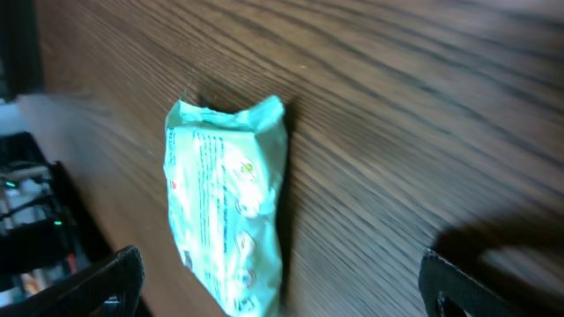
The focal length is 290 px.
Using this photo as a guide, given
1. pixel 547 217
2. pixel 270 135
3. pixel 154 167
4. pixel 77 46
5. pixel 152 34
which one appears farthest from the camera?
pixel 77 46

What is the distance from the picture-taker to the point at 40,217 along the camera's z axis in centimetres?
39.3

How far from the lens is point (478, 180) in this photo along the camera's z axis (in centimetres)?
8.3

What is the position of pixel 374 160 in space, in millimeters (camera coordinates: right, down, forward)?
(34, 1, 104)

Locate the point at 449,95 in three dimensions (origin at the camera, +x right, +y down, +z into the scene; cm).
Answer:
(5.0, -1.8, 8.4)

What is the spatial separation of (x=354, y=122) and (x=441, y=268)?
0.178 ft

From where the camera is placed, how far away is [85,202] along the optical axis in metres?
0.416

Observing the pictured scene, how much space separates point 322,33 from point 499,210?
8.2 cm

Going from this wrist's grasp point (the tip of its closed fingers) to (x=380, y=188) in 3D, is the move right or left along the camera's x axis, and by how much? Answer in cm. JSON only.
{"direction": "right", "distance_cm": 3.7}

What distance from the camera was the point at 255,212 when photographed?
4.96 inches

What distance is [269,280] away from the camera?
0.137m

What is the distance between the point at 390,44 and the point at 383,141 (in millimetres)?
32

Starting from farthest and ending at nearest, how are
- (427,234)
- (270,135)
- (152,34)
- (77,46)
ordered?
1. (77,46)
2. (152,34)
3. (270,135)
4. (427,234)

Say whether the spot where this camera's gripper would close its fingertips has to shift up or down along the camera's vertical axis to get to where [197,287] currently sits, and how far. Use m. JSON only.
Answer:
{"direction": "down", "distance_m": 0.068}

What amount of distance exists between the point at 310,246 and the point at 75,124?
375mm

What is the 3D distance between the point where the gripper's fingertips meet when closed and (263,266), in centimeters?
4.3

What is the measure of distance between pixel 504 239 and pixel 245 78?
11.8cm

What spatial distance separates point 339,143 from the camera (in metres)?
0.112

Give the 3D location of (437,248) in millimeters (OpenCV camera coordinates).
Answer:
(53, 31, 95)

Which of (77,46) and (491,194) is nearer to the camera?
(491,194)

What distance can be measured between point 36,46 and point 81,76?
0.601 feet

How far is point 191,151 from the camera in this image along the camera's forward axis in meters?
0.136

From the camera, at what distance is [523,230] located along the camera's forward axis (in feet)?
0.257

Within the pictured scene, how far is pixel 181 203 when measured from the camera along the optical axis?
0.151 meters

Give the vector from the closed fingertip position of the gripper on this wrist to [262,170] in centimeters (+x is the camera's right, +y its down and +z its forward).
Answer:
(-0.7, -2.9, 2.3)

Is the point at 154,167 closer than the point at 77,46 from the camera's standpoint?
Yes

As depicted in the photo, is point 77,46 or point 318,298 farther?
point 77,46
